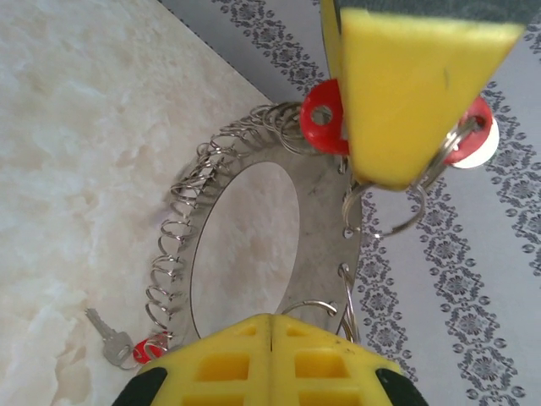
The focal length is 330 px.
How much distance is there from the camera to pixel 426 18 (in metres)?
0.065

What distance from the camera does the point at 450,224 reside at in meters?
0.566

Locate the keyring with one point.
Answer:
[325,220]

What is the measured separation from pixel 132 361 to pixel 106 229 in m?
0.120

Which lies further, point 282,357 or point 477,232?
point 477,232

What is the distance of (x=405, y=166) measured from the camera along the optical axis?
0.080 m

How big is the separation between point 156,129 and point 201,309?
0.220 metres

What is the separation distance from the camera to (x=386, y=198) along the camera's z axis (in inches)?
25.79

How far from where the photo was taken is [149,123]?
15.79 inches

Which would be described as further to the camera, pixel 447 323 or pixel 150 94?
pixel 447 323

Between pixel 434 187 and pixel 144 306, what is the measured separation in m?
0.526

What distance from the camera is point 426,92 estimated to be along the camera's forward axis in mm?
70

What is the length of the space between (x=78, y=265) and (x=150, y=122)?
19.8cm

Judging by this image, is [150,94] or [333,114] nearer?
[333,114]

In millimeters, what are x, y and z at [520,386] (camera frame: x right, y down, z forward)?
(334, 240, 441)

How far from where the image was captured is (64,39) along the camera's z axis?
1.136 feet

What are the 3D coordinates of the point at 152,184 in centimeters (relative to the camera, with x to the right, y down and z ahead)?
(-13.2, -2.4, 37.1)

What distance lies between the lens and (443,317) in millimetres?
524
